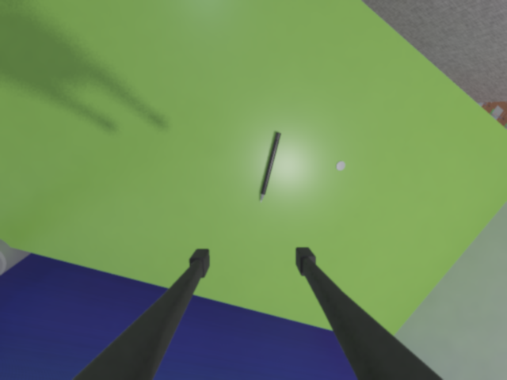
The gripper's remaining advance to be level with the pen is 0.272m.
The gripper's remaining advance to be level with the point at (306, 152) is 0.289m.
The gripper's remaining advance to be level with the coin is 0.306m.
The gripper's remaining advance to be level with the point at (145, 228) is 0.275m.
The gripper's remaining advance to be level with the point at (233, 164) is 0.272m.
